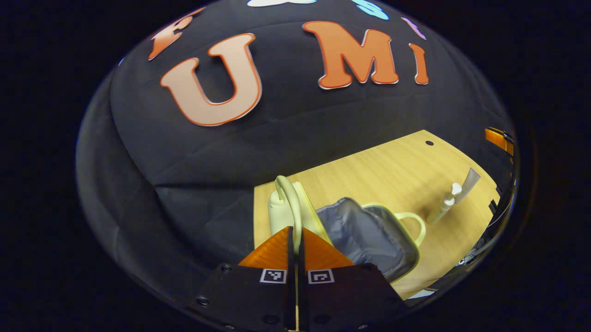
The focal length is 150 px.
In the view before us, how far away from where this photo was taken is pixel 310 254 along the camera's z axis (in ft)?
0.307

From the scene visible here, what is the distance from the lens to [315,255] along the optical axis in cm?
9.2

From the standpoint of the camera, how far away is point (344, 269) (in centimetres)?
6.7

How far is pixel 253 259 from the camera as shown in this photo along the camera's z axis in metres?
0.083

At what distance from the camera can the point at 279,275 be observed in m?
0.065

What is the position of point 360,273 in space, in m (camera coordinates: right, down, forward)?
(0.039, 0.071, 0.060)

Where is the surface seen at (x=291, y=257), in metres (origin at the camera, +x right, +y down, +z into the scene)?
(-0.002, 0.073, 0.089)

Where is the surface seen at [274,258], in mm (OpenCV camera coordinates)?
(-14, 73, 86)

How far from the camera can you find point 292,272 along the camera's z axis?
72 mm

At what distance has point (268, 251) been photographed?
0.096 meters

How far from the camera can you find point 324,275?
0.064 metres

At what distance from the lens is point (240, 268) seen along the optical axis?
6.6 centimetres
